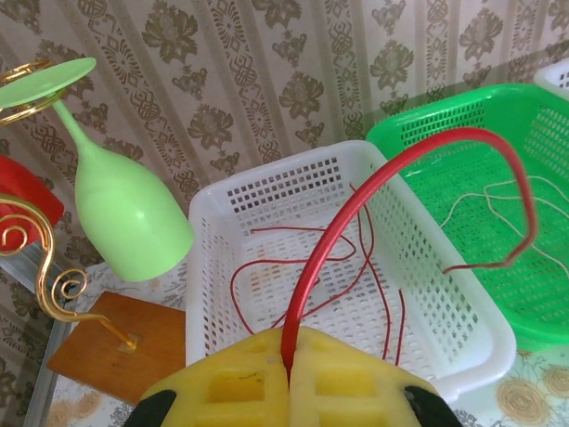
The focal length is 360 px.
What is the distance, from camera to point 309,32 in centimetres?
48.1

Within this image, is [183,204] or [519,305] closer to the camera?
[519,305]

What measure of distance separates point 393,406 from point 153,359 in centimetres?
43.8

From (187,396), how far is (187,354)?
0.290 metres

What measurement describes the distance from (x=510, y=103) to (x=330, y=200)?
0.300m

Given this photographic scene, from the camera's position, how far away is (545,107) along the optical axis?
1.611 ft

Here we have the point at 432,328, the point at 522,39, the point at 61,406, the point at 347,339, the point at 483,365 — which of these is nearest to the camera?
the point at 483,365

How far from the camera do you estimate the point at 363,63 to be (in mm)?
524

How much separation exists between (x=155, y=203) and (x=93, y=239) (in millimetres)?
60

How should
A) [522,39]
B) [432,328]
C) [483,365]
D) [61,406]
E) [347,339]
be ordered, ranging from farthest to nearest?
[522,39] → [61,406] → [347,339] → [432,328] → [483,365]

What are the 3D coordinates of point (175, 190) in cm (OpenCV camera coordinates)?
(-17.6, -3.7, 58.6)

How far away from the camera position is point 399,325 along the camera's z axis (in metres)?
0.402

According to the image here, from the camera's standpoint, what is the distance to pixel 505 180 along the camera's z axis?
0.521m

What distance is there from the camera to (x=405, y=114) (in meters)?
0.539

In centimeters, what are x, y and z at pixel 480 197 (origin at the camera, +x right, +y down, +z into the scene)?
(27.7, -2.3, 50.9)

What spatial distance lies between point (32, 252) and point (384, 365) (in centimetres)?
66.5

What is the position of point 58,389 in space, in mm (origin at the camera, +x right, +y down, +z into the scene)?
(-288, 224, 455)

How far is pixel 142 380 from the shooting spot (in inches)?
16.40

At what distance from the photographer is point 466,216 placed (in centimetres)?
49.2

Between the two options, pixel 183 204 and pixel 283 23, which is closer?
pixel 283 23

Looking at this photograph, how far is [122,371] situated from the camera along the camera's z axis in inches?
16.95

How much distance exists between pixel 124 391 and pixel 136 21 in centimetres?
43.5

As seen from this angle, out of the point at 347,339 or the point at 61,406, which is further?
the point at 61,406
